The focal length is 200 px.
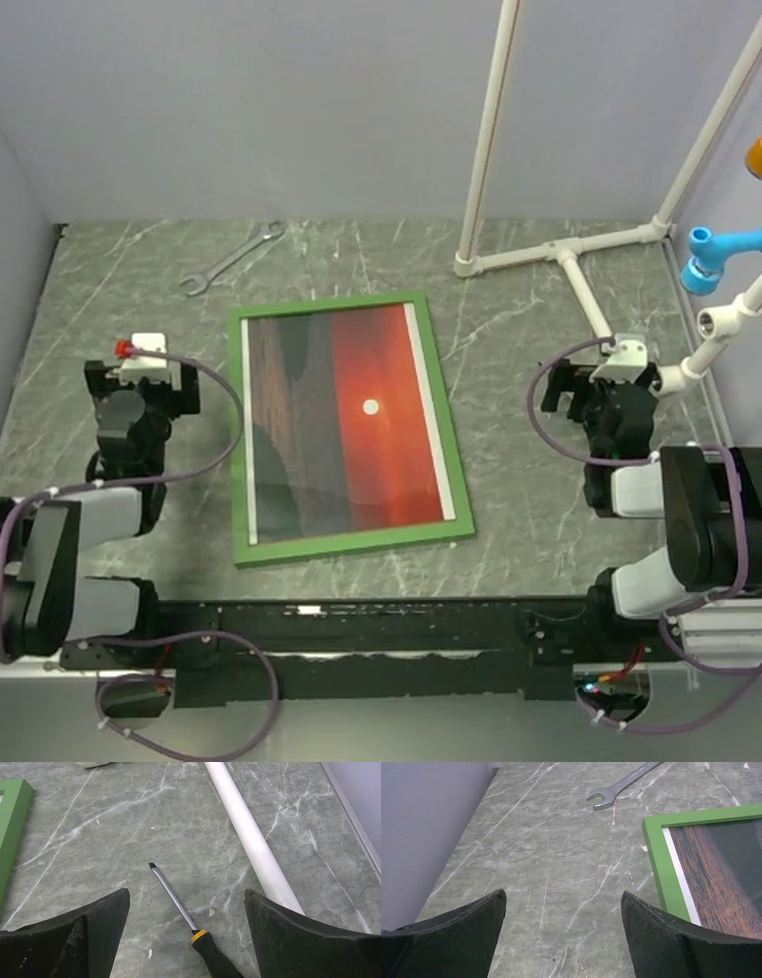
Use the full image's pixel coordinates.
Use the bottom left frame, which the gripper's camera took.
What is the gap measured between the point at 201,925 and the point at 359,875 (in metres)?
0.19

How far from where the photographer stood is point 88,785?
11.62 inches

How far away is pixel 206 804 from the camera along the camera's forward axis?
0.906 feet

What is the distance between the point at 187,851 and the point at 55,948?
184 mm

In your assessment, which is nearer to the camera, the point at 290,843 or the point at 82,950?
the point at 82,950

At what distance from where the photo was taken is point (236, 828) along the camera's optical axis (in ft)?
0.79

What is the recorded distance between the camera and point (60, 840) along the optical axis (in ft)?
0.82

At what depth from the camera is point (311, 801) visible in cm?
27.8

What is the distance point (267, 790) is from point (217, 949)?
23.6cm

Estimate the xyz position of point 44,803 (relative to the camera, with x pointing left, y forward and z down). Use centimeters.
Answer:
(21.7, 28.0, -9.6)

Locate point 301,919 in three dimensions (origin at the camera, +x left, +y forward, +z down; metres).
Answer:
(-0.049, 0.089, 0.023)

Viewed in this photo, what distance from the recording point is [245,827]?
9.03 inches

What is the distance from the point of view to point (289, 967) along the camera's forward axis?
0.260 feet

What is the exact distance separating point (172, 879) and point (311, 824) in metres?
0.20

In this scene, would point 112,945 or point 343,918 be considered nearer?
point 112,945

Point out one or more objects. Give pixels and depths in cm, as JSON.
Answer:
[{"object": "black-and-yellow handle", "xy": [213, 953], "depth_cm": 17.4}, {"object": "white plastic pipe", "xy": [249, 838], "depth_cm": 22.4}]

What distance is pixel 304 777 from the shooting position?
0.987ft
